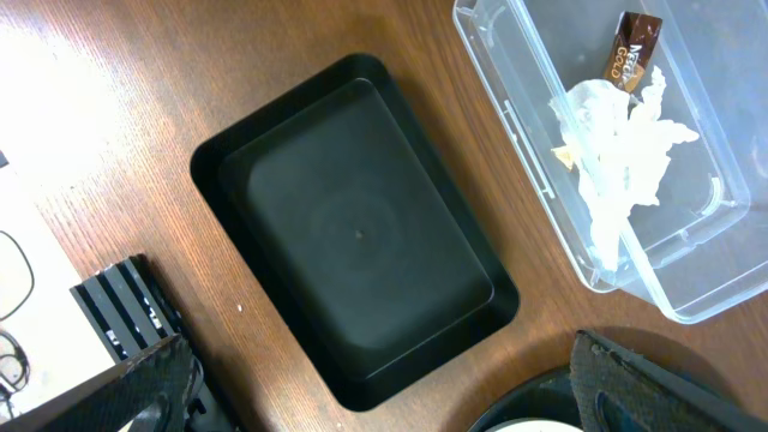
If I nudge the brown wrapper horizontally to increase its separation from the gripper, does it move right or left?
=> Right
Suppose you stand behind the camera facing the same way. Which shoulder, right or left, is the brown wrapper farther from?
=> Left
